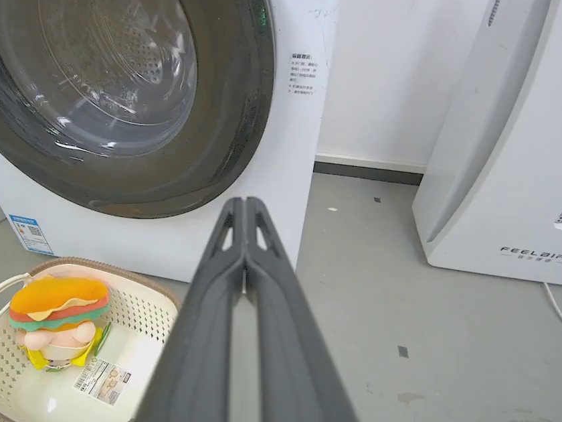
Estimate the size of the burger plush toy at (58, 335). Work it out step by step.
Actual span ~ 15.0 cm
Opposite edges: (58, 277), (58, 368)
Span in the image = 368 - 277 = 91 px
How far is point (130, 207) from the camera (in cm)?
51.8
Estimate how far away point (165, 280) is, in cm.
68.8
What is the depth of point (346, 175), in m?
1.013
